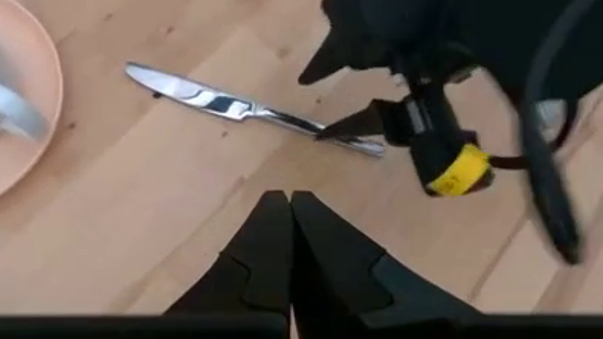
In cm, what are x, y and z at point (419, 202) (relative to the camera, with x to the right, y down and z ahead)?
(9.4, 2.6, 42.1)

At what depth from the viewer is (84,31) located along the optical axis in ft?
1.250

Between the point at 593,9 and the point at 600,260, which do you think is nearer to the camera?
the point at 593,9

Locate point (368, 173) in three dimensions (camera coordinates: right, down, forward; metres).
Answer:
(0.053, 0.002, 0.416)

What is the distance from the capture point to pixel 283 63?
0.419 meters

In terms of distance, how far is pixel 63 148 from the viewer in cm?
35.7

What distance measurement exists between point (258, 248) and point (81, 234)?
12.28 inches

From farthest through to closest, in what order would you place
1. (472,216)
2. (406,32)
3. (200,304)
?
(472,216) → (406,32) → (200,304)

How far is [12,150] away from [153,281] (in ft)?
0.463

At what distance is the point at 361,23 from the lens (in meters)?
0.246

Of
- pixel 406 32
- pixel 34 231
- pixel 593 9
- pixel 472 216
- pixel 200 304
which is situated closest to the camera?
pixel 200 304

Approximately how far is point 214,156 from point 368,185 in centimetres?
12.7

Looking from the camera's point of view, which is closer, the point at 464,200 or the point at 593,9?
the point at 593,9

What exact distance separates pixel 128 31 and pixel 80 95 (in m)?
0.068

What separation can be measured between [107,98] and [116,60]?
3.4 centimetres

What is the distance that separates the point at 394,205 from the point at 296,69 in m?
0.138

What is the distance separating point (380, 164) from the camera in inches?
16.55

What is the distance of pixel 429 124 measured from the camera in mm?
282

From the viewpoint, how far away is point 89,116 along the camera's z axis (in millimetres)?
367

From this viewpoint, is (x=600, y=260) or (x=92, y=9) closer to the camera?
(x=92, y=9)

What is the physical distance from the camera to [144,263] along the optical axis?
354 millimetres

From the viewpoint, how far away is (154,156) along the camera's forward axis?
1.225 feet

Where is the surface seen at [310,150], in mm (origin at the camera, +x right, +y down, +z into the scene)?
(6, -16, 407)
